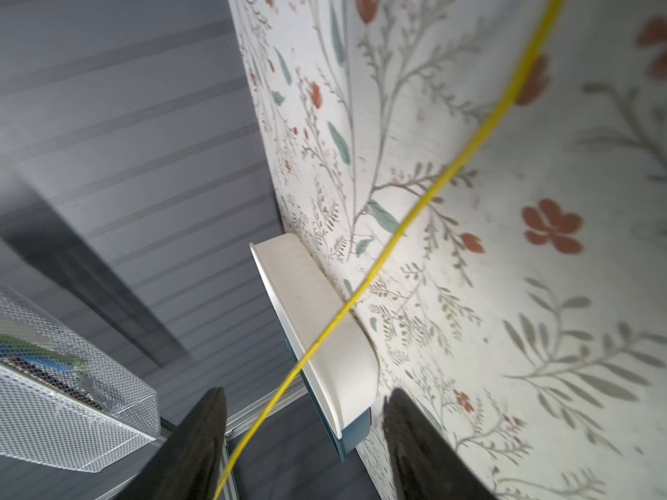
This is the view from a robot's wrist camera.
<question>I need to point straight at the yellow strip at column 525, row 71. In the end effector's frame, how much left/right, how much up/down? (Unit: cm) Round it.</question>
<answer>6 cm to the right; 9 cm up</answer>
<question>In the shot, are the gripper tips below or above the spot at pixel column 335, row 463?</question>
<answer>above</answer>
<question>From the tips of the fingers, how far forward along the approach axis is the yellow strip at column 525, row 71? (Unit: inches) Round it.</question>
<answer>about 1 in</answer>
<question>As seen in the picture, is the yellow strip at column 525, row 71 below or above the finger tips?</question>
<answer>above</answer>
